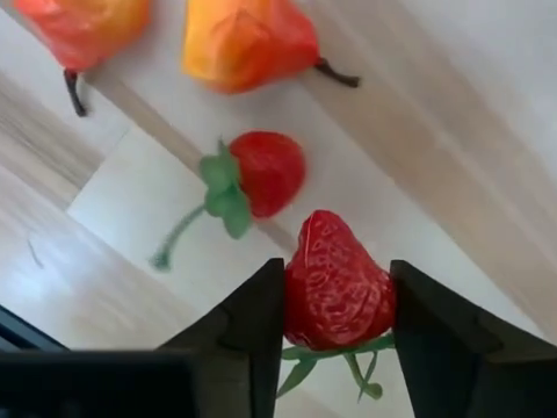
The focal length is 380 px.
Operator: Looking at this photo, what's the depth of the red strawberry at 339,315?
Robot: I'd say 0.088 m.
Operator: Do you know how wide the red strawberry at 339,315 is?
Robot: Best guess: 0.027 m.
